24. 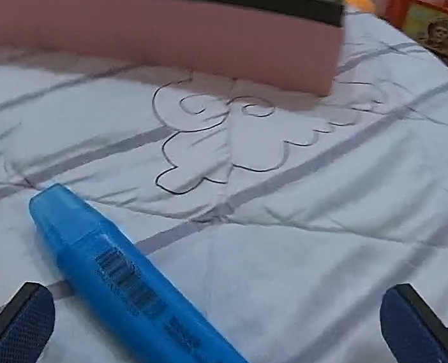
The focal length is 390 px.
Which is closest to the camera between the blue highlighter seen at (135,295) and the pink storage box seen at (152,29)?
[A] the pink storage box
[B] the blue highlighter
[B]

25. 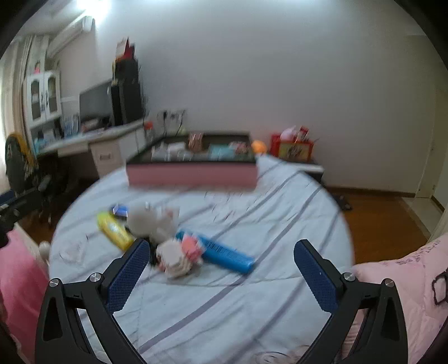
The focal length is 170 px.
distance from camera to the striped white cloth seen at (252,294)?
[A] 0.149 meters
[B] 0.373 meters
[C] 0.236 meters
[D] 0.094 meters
[A]

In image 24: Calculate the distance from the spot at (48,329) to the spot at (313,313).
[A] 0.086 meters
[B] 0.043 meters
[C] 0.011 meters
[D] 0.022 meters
[A]

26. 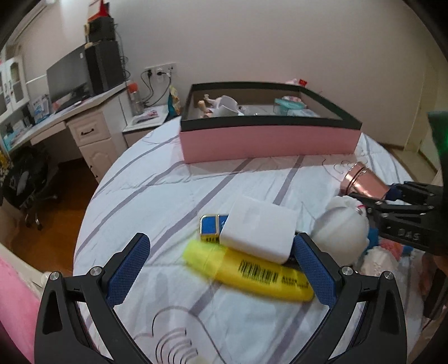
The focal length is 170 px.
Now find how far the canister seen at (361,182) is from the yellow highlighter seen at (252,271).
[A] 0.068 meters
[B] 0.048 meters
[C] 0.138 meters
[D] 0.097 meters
[C]

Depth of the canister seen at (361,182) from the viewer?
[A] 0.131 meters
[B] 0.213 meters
[A]

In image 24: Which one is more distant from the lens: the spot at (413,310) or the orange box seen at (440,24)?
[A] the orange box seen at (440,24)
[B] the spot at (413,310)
[A]

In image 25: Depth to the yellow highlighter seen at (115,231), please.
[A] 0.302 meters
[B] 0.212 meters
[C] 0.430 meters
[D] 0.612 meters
[B]

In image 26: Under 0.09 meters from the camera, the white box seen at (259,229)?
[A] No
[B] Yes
[A]

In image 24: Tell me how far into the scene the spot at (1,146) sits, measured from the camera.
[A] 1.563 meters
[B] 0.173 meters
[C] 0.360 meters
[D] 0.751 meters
[B]

